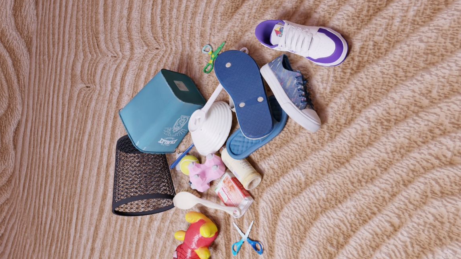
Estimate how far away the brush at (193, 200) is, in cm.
108.1
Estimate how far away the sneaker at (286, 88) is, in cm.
90.2
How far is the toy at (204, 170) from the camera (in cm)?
109.4
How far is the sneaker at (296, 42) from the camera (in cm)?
88.8
